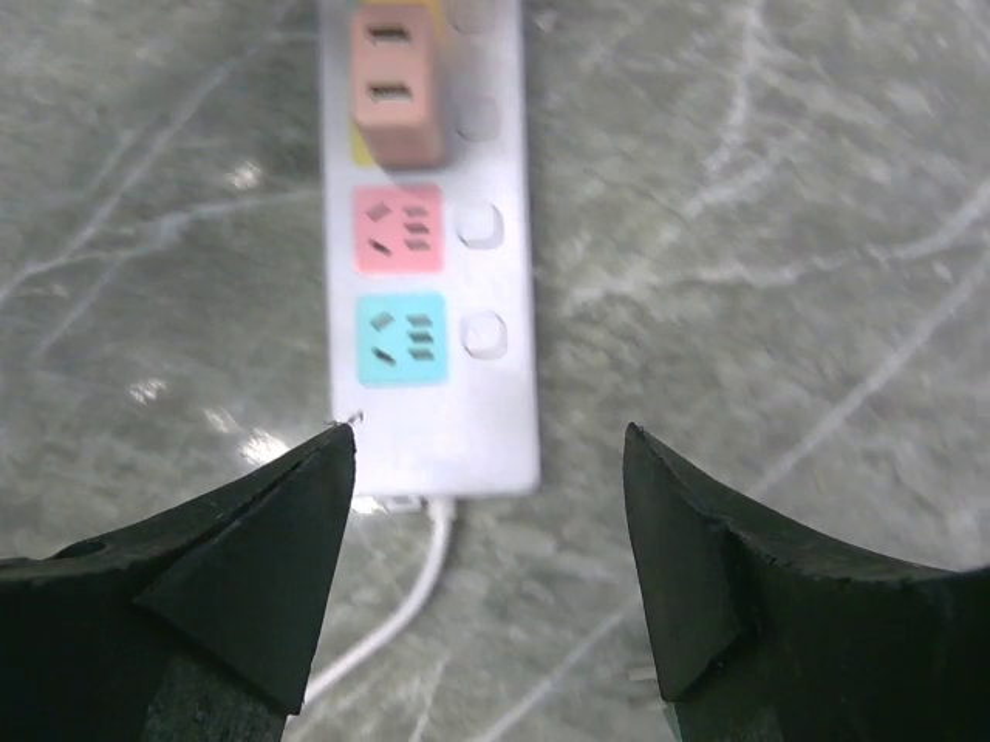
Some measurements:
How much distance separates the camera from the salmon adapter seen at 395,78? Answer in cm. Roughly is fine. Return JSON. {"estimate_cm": 19}
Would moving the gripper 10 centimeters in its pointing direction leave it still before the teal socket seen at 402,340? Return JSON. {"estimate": false}
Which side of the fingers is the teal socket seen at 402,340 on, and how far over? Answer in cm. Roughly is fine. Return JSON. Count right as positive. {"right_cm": -3}
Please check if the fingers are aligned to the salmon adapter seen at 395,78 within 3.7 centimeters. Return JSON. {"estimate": false}
